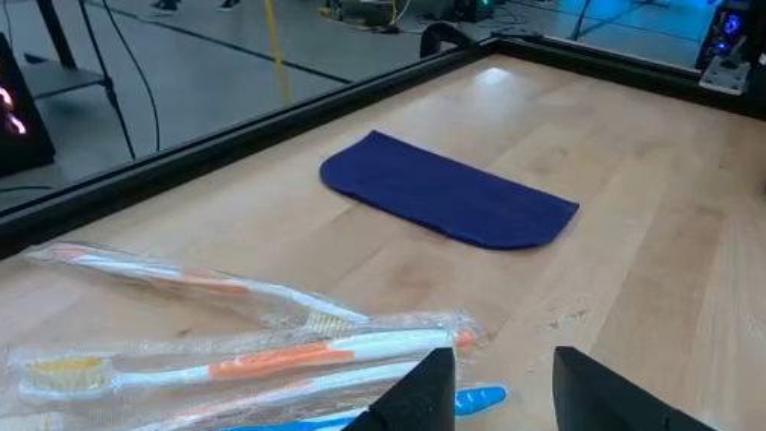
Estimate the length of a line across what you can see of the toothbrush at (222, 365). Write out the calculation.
Real span ≈ 20.0 cm
Endpoints: (21, 383), (468, 345)
Span in the image = √((468 − 21)² + (383 − 345)²) = 449 px
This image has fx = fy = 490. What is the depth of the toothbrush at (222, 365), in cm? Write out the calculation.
Distance = focal length × real span ÷ span in the image = 490 × 20.0 ÷ 449 = 21.8 cm
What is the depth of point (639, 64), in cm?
66.5
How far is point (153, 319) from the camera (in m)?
0.247
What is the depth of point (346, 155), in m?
0.399
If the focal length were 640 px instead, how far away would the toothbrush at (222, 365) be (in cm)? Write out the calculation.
Distance = focal length × real span ÷ span in the image = 640 × 20.0 ÷ 449 = 28.5 cm
